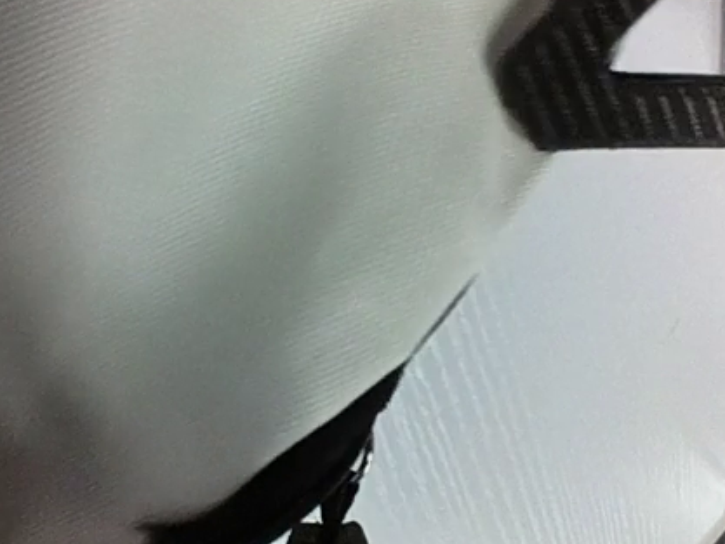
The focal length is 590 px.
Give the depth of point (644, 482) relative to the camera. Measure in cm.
21.8 cm
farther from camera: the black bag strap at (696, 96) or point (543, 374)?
Point (543, 374)
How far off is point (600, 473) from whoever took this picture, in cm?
20.3 cm
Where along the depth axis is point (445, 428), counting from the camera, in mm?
166 mm
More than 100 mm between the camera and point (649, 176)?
Yep
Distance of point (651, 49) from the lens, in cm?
19.7 cm
